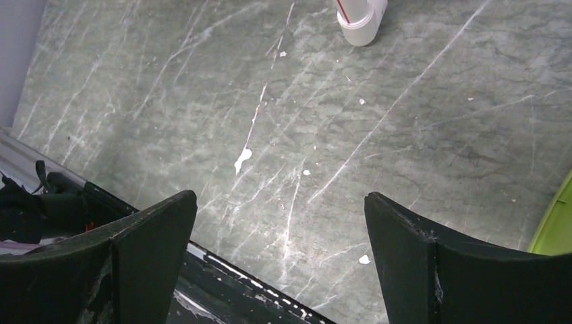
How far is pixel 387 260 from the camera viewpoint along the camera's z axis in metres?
0.114

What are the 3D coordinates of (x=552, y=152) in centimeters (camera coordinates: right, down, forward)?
(21.7, -0.6, 24.1)

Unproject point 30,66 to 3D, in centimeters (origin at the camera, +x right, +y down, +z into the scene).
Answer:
(-49.1, -17.7, 54.4)

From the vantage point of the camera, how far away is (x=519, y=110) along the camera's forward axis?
0.252m

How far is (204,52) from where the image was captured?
388 mm

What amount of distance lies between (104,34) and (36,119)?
0.212 meters

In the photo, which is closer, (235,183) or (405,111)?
(405,111)

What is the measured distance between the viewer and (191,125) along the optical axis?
38.7cm

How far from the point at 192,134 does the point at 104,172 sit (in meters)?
0.176

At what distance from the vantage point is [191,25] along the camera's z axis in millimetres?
400

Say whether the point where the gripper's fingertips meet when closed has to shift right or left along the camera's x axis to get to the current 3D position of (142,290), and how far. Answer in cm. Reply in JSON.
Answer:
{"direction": "left", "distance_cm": 4.4}

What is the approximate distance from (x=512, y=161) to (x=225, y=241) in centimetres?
30.6

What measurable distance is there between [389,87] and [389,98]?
0.039ft

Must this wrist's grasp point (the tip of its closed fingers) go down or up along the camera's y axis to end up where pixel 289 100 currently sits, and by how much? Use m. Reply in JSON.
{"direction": "up", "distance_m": 0.088}

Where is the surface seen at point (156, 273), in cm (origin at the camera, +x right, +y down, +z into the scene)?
(-5.0, 4.2, 10.8)

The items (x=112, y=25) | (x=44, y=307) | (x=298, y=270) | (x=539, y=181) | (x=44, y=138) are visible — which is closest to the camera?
(x=44, y=307)

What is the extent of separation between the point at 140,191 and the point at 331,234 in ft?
0.918

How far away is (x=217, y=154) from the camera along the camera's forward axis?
1.207ft

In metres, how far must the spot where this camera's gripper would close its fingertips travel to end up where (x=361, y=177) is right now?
0.168

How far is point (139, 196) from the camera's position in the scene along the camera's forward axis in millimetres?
413

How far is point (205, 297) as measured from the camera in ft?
1.168

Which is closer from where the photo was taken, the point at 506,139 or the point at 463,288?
the point at 463,288

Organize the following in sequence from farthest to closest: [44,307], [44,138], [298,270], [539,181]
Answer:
[44,138], [298,270], [539,181], [44,307]

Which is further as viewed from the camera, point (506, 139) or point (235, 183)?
point (235, 183)

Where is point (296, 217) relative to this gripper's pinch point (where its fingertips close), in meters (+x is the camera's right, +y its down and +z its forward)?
(0.011, 0.044, 0.173)

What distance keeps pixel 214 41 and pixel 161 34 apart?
0.320 feet

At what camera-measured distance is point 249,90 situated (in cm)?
35.7
